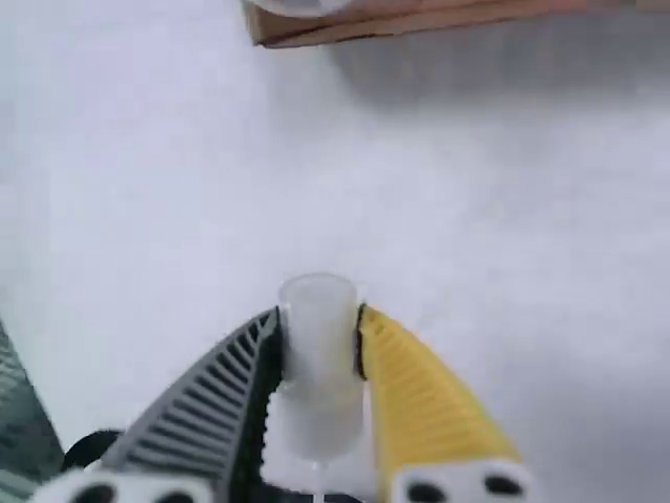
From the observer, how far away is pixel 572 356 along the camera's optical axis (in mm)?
223

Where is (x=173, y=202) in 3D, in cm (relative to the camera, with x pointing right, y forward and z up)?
(-8.5, 24.7, 2.6)

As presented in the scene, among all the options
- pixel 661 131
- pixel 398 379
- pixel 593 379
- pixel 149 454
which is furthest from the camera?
pixel 593 379

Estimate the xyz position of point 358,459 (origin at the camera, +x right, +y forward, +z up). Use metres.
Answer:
(0.014, 0.297, -0.130)

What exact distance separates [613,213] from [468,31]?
0.090 m

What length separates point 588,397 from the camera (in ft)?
0.758

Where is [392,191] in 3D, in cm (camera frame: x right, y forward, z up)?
(2.5, 20.9, 2.7)

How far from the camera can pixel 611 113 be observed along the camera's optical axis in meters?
0.170

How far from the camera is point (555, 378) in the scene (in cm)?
23.1

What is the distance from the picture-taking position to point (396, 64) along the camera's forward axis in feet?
0.597

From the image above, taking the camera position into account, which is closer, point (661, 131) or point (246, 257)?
point (661, 131)

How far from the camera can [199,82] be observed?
0.686 feet

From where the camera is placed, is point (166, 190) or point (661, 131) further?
point (166, 190)

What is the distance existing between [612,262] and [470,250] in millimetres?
56

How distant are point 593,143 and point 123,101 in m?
0.205

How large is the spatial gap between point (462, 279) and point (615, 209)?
0.068 m

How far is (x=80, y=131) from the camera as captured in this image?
24.2 cm

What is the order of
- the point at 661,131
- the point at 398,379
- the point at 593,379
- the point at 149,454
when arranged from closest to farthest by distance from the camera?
the point at 149,454, the point at 398,379, the point at 661,131, the point at 593,379

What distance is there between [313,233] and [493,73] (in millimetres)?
106

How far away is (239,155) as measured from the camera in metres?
0.222

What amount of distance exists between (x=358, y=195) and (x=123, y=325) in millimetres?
192

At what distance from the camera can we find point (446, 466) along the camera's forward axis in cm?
8.1
